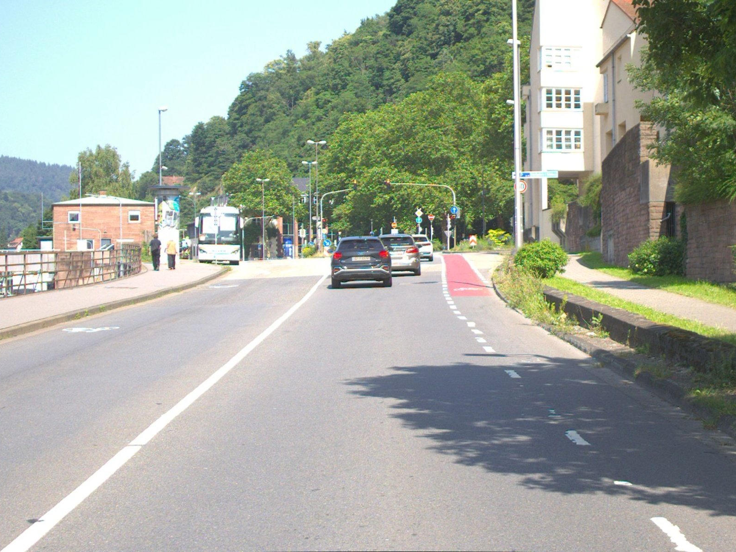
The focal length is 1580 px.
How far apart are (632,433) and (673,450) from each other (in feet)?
3.39

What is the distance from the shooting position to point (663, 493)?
30.6ft

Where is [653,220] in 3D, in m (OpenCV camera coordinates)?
(8.26, -1.61, 45.46)

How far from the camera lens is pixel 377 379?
16.7m

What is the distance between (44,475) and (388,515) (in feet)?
9.02

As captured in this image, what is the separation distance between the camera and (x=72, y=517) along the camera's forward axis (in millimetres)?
8777

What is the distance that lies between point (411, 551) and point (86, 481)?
3.02 m

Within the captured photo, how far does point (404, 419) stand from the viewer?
1307 cm

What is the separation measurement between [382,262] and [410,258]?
36.3 feet

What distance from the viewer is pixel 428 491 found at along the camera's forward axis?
942 cm

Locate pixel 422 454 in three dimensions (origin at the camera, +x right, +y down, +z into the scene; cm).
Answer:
(37, 123, 1096)

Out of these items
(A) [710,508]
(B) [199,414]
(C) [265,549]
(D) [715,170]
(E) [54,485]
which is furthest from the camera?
(D) [715,170]

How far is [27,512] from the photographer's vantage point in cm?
892

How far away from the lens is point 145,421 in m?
13.1

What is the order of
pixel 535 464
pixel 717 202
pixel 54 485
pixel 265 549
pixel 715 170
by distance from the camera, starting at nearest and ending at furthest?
pixel 265 549 < pixel 54 485 < pixel 535 464 < pixel 715 170 < pixel 717 202

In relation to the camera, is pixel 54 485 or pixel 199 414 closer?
pixel 54 485

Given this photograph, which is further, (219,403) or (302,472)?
(219,403)

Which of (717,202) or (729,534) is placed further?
(717,202)

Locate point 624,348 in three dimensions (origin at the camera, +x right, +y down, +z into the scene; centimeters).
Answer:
(324, 91, 1989)

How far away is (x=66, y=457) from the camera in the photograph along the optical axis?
11053mm

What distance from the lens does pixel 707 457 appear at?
35.8 feet

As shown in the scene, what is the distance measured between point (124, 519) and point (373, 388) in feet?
23.5

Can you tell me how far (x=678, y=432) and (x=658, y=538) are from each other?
4397mm
